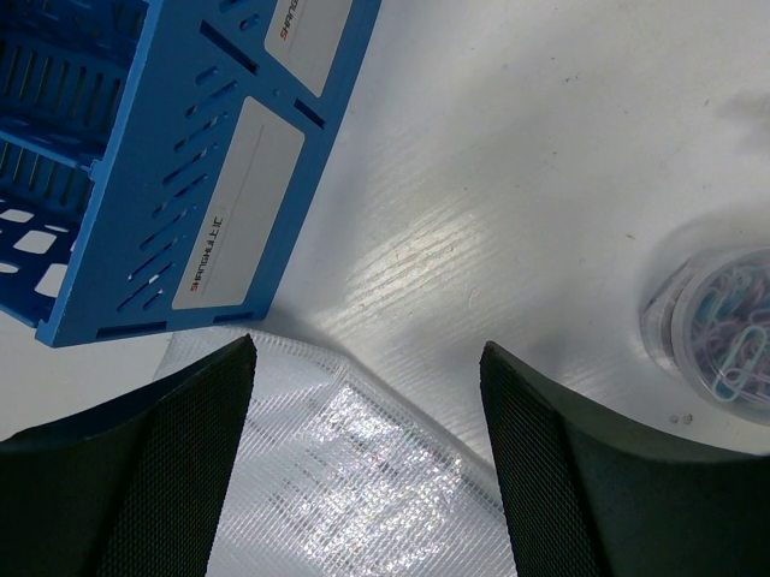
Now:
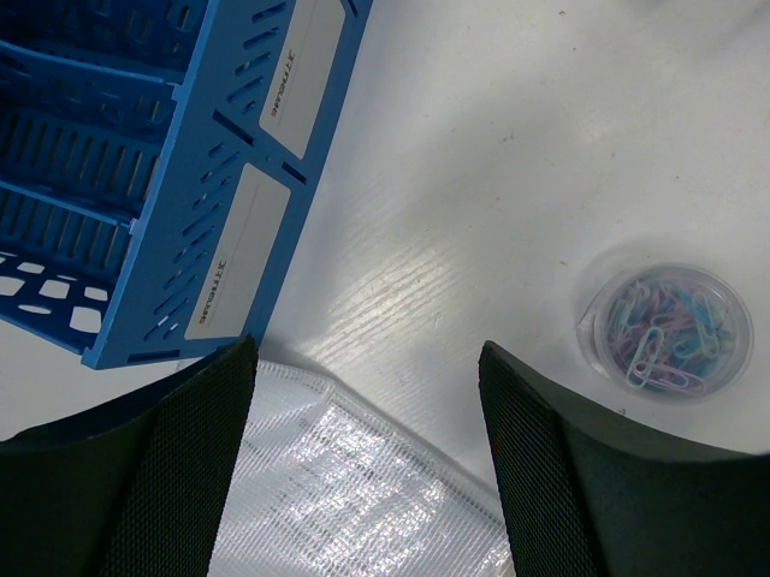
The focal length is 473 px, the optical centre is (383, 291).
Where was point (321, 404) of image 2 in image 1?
[333, 385]
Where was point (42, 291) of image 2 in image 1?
[19, 244]
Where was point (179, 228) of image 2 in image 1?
[158, 175]
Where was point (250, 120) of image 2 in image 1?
[253, 41]
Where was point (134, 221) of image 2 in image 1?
[96, 163]
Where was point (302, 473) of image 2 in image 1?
[309, 460]
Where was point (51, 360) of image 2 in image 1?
hidden
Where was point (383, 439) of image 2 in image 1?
[401, 428]
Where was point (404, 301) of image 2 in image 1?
[434, 272]
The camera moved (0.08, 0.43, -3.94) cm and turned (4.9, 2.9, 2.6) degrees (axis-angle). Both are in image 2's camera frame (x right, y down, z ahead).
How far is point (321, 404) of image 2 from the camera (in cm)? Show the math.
Same point in image 1: (333, 385)
Lens distortion: small
With the camera's turn undone = (333, 385) rotated by (-4.9, -2.9, -2.6) degrees = (313, 431)
Disparity in y = 431 - 404 = 27 px
Pixels from centre = 431 - 291 = 140 px
Depth = (focal length * move down - pixels from centre * move ahead) / disparity = (473 * 0.43 - 140 * (-3.94)) / 27 = (203.39 - (-551.6)) / 27 = 754.99 / 27 = 28.0 cm
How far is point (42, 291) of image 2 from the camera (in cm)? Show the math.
Same point in image 1: (19, 244)
Lens distortion: small
With the camera's turn undone = (19, 244) rotated by (-4.9, -2.9, -2.6) degrees = (-20, 301)
Disparity in x = -20 - 42 = -62 px
Pixels from centre = -20 - 383 = -403 px
Depth = (focal length * move right - pixels from centre * move ahead) / disparity = (473 * 0.08 - (-403) * (-3.94)) / (-62) = (37.84 - 1587.82) / (-62) = -1549.98 / (-62) = 25.0 cm
